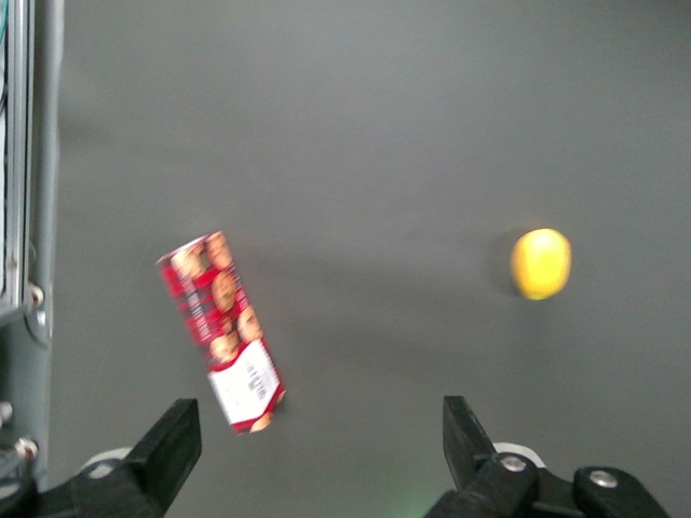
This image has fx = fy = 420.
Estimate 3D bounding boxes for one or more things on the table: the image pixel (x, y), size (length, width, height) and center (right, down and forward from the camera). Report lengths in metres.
1. yellow lemon: [541, 258]; [0.077, 0.059, 0.052]; [0.226, 0.003, 0.488] m
2. red cracker box: [201, 275]; [0.243, 0.054, 0.088]; [-0.146, 0.093, 0.524] m

